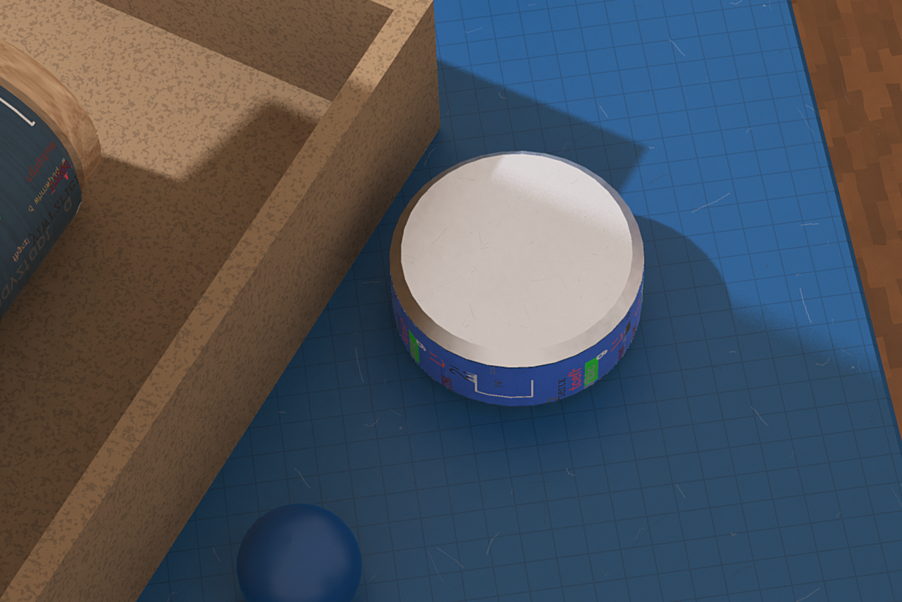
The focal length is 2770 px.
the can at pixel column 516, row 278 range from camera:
91.3 cm
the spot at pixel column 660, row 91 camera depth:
99.3 cm
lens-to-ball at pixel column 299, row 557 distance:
85.9 cm
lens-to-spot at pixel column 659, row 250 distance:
95.8 cm
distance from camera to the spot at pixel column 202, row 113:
99.0 cm
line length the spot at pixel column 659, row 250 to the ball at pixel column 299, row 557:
18.3 cm
